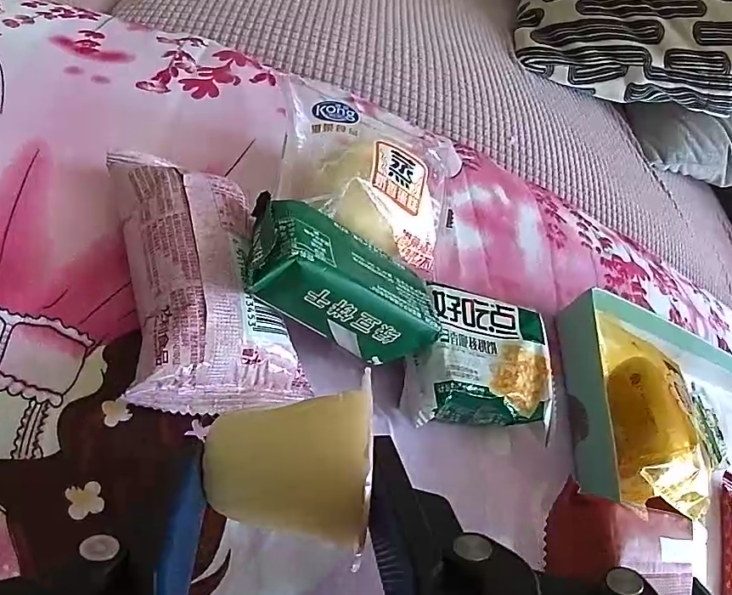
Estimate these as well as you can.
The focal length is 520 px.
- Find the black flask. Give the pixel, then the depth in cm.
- can't see any black flask
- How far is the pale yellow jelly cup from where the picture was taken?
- 10.1 cm
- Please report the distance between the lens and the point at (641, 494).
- 18.9 cm
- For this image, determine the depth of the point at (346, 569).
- 15.8 cm
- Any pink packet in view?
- yes
